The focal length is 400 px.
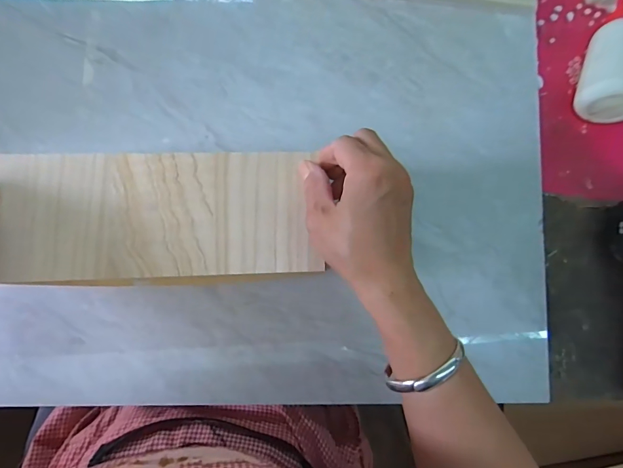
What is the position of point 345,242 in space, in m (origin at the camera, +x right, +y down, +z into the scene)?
(0.023, 0.006, 0.273)

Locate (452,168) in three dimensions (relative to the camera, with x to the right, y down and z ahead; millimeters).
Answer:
(144, -66, 409)

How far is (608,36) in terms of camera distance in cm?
41.8

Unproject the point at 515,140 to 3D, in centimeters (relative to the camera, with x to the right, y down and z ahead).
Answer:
(21.3, -9.7, 41.8)

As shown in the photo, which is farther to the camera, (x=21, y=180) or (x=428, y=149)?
(x=428, y=149)

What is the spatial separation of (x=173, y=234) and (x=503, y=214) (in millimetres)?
319

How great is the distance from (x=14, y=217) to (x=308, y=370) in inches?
10.81

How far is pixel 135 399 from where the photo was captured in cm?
36.0

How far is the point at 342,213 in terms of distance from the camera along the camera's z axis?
276 millimetres

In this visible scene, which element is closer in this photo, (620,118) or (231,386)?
(231,386)

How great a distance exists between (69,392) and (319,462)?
23.5 cm

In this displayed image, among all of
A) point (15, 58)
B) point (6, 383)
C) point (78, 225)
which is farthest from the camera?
point (15, 58)

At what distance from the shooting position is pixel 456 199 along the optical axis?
404 mm

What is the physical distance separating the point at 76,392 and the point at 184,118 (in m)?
0.269

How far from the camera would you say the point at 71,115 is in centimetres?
39.2

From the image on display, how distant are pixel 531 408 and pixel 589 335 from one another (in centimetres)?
30.8

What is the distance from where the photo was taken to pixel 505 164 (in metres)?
0.415

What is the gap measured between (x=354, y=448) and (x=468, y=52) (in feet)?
1.434

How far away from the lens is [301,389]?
1.234ft

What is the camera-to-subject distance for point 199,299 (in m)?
0.378

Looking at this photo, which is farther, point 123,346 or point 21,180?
point 123,346

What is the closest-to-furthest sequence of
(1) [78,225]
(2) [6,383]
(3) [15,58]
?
(1) [78,225]
(2) [6,383]
(3) [15,58]

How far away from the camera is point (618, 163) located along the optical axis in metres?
0.439
